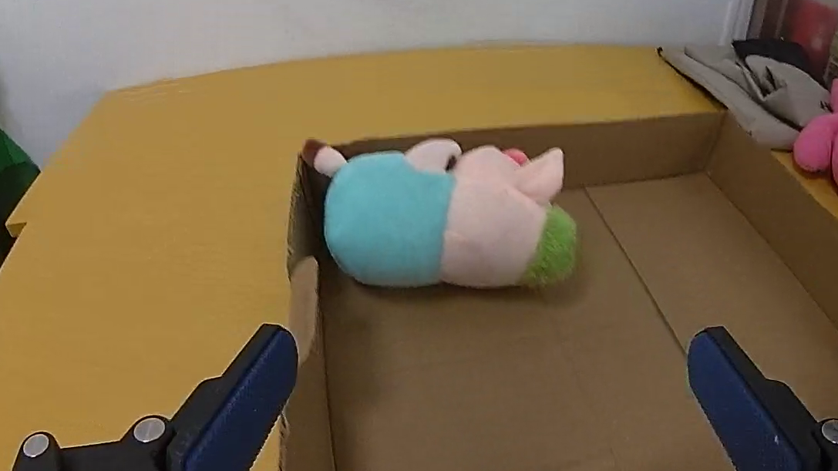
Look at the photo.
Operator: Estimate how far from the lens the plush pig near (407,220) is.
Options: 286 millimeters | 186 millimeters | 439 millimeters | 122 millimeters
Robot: 286 millimeters
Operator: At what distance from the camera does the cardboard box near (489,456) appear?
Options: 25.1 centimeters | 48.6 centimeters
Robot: 25.1 centimeters
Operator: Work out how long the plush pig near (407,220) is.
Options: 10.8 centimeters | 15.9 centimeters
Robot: 15.9 centimeters
